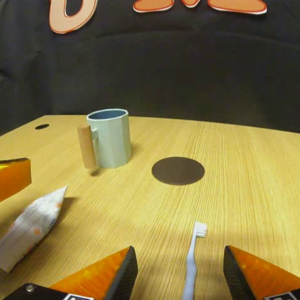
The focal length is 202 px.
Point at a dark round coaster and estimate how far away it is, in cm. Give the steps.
Location: (177, 171)
Edge pixels: (152, 169), (204, 173)
Span in the image = √((204 - 152)² + (173 - 169)²) = 52 px
True span ≈ 9.1 cm
Distance = focal length · true span / span in the image = 202 · 9.1 / 52 = 35.3 cm
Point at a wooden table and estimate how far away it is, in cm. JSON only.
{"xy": [276, 203], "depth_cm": 27.2}
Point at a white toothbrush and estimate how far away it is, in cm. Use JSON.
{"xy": [188, 285], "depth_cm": 15.8}
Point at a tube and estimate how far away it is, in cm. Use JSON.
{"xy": [26, 228], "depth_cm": 17.8}
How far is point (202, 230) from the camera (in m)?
0.225
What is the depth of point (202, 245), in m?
0.208
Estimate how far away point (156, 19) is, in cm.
41.4
